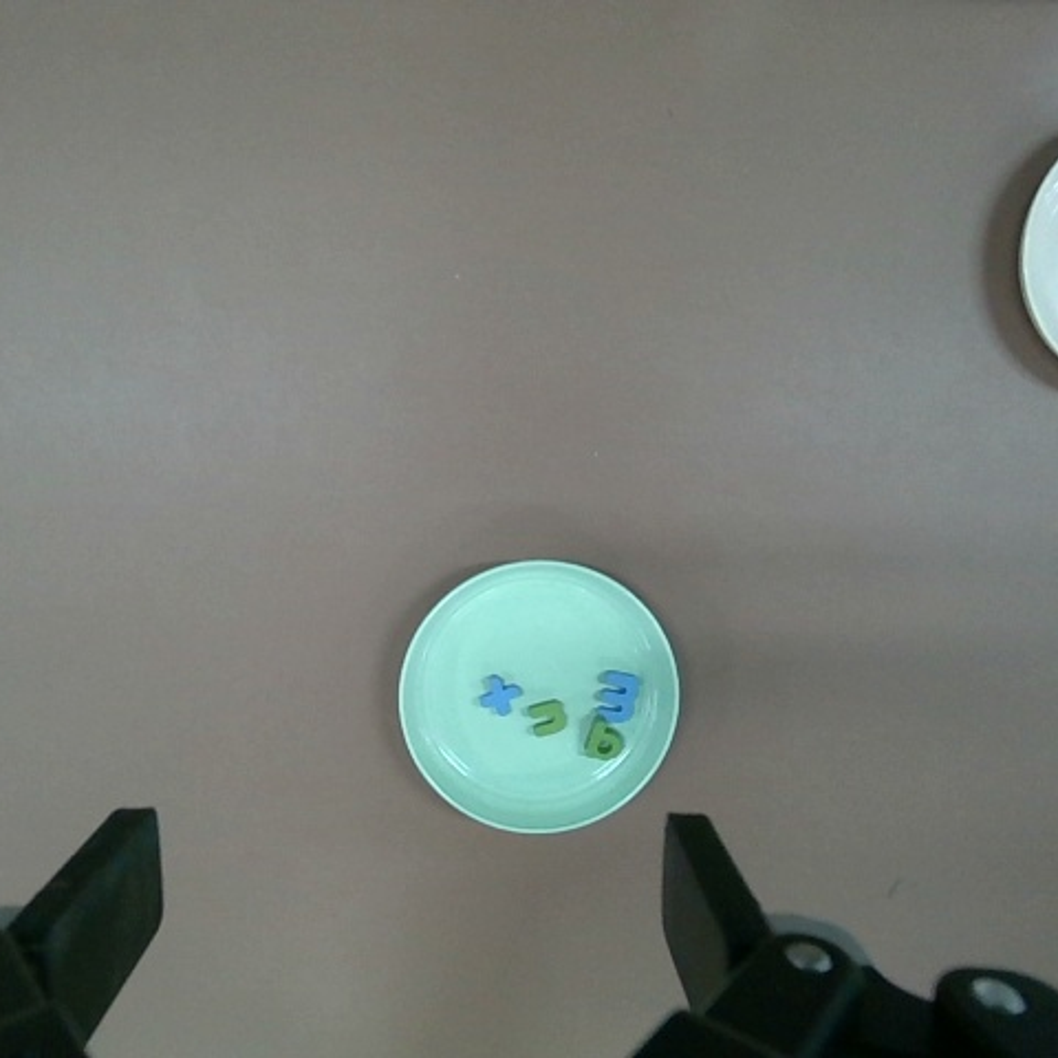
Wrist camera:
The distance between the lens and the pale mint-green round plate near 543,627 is 24.7 inches.
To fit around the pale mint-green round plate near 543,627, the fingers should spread 7.8 inches.
